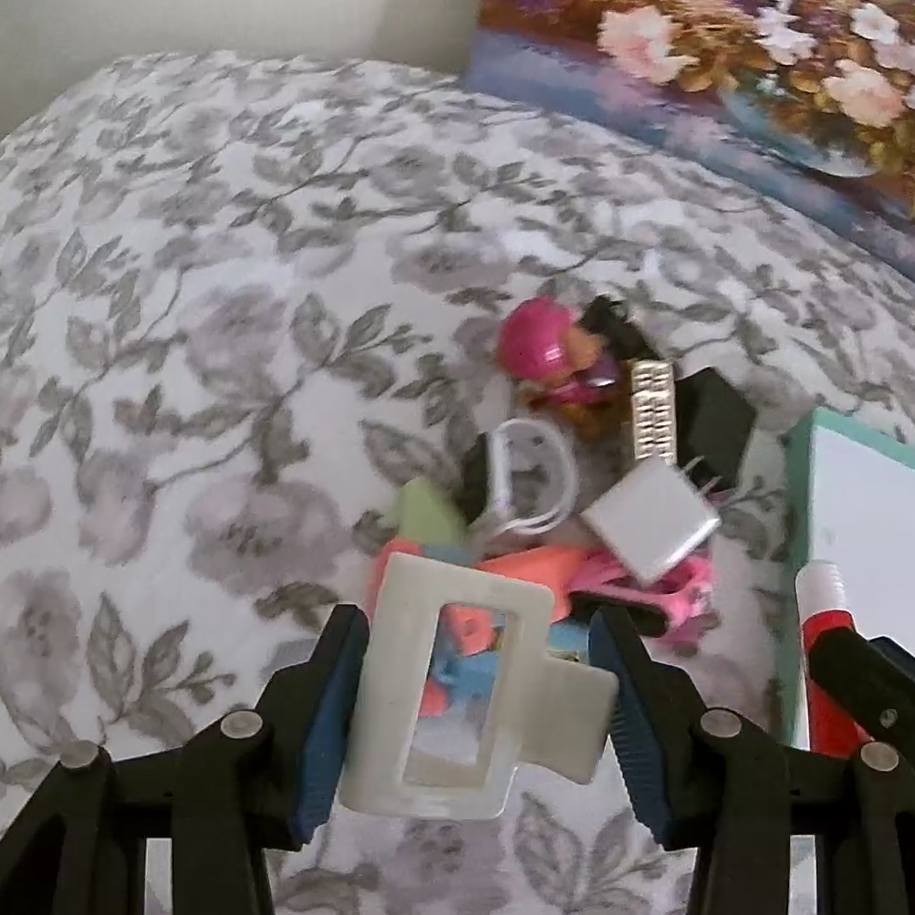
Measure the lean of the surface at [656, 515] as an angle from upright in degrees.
68°
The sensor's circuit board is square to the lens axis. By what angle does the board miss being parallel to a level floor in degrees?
28°
